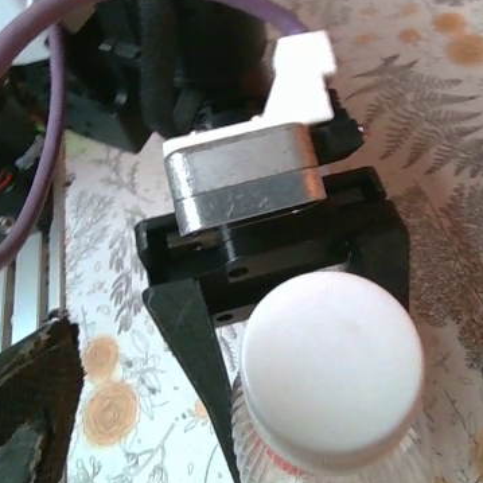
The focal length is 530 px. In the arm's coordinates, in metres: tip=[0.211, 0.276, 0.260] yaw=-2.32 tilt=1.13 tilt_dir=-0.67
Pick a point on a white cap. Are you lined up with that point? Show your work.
White cap: pixel (334, 366)
Spot straight below the gripper: (294, 365)
Offset right in the picture ≈ 0.008 m
Offset up in the picture ≈ 0.000 m
Picture right, in the arm's axes = (cos(yaw), sin(yaw)) = (cos(-2.32), sin(-2.32)) = (-0.681, -0.732)
Picture up, in the arm's axes = (-sin(yaw), cos(yaw)) = (0.732, -0.681)
Move = offset right × picture right + offset up × picture up = 0.008 × (-0.681, -0.732) + 0.000 × (0.732, -0.681) = (-0.005, -0.006) m
Goal = tip + move = (0.211, 0.276) + (-0.005, -0.006) = (0.206, 0.270) m
Distance to move = √((-0.005)² + (-0.006)²) = 0.008 m
Lined up (within 0.02 m)? 0.008 < 0.02, so yes
